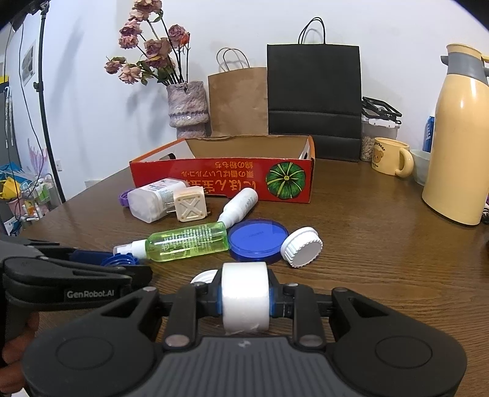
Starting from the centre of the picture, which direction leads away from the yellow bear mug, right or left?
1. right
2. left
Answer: 2.
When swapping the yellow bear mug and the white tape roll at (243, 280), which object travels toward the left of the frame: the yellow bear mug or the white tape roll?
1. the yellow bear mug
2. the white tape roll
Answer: 1.
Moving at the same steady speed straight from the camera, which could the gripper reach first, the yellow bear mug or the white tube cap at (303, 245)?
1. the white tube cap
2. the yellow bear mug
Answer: 1.
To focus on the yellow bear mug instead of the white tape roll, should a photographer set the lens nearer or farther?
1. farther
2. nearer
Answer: 1.
